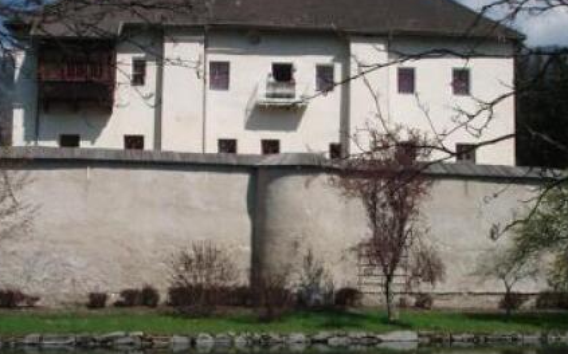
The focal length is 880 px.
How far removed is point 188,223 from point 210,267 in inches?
64.4

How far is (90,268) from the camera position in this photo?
21.6m

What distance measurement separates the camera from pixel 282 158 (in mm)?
22655

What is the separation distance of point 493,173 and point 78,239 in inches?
429

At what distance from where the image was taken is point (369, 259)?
22.1 metres

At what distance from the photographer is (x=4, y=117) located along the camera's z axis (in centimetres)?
493

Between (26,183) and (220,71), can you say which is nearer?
(26,183)

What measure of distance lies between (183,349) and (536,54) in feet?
44.5

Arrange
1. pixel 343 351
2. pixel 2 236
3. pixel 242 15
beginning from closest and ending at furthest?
pixel 343 351 → pixel 2 236 → pixel 242 15

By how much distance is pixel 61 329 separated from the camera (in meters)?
17.2

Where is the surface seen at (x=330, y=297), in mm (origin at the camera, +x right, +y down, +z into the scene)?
(1168, 2990, 21995)

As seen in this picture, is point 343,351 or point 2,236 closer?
point 343,351

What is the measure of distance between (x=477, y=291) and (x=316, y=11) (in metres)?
12.3

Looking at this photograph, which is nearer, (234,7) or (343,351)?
(343,351)

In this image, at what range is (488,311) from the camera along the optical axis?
899 inches

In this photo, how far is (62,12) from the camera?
3501 mm

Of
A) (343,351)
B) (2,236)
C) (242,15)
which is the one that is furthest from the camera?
(242,15)

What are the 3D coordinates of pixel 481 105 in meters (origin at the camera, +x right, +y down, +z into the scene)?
(0.84, -0.31, 3.80)

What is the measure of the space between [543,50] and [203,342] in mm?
14091

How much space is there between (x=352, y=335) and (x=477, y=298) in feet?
21.4

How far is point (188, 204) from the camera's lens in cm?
2247

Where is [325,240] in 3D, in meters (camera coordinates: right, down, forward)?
(1.05, 1.61, 22.38)

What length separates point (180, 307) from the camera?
2016cm
